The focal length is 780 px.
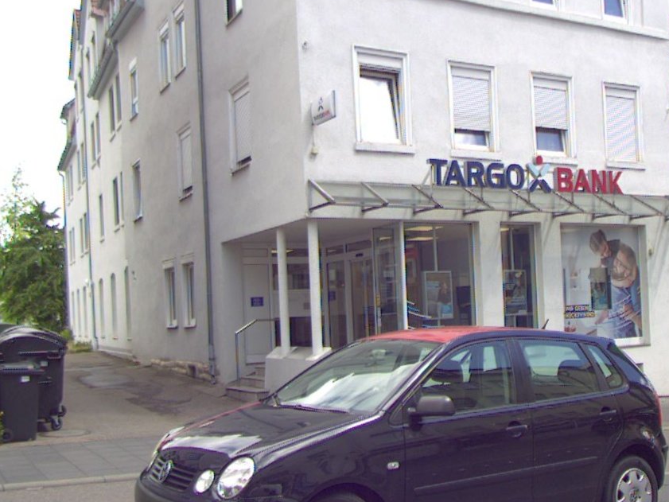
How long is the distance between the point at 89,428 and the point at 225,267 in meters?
6.01

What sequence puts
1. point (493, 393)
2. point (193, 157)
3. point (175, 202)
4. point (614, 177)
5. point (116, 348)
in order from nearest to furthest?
point (493, 393) < point (614, 177) < point (193, 157) < point (175, 202) < point (116, 348)

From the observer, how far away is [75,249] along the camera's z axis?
38578mm

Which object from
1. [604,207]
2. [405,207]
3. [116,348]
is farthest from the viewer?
[116,348]

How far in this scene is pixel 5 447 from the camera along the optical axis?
9.92m

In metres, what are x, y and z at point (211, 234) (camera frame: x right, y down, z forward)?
(-2.67, -0.34, 17.17)

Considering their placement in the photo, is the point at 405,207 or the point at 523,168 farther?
the point at 523,168

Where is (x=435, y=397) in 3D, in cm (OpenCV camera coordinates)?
(59, 81, 448)

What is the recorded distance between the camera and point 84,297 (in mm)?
36009

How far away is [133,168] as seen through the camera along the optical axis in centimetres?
2349

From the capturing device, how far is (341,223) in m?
15.7

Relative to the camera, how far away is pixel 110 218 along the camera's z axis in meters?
28.2

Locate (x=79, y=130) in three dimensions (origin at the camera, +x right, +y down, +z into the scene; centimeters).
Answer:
(-1136, -513, 3577)

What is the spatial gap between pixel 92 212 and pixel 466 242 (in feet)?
69.9

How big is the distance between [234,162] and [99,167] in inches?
622

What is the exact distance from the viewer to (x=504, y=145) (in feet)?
50.6

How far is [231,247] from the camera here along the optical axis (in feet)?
55.8

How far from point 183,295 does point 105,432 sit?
836 centimetres

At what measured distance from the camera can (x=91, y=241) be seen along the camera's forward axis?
32969 millimetres

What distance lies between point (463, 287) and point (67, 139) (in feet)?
86.5

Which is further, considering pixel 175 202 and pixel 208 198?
pixel 175 202

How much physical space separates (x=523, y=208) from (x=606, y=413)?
10557mm

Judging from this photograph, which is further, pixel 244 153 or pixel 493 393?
pixel 244 153
